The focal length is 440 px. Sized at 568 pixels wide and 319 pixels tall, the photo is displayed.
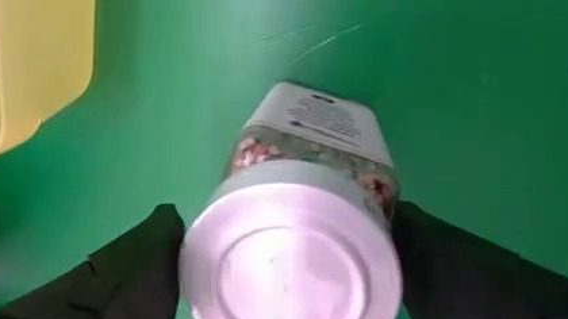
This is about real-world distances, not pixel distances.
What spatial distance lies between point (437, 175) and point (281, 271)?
0.416 ft

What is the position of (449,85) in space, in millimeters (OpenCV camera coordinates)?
(67, -30, 184)

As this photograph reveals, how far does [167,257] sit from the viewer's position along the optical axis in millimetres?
84

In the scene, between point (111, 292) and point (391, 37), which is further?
point (391, 37)

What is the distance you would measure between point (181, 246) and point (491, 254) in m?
0.059

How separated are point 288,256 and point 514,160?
0.463 feet

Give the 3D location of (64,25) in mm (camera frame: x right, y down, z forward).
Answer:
(-84, -51, 159)

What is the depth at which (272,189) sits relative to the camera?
0.087m

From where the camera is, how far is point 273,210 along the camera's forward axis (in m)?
0.087

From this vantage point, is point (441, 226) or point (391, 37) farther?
point (391, 37)

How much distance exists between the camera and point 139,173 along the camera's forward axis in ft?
0.690

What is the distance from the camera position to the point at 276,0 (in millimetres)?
177

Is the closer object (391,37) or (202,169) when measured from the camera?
(391,37)

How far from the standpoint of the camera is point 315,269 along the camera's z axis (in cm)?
9.0

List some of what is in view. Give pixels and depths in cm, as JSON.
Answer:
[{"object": "white-capped jar", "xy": [298, 239], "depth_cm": 8.9}]

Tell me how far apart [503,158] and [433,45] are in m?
0.057

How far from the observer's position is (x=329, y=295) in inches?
3.59

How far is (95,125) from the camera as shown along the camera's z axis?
203 millimetres
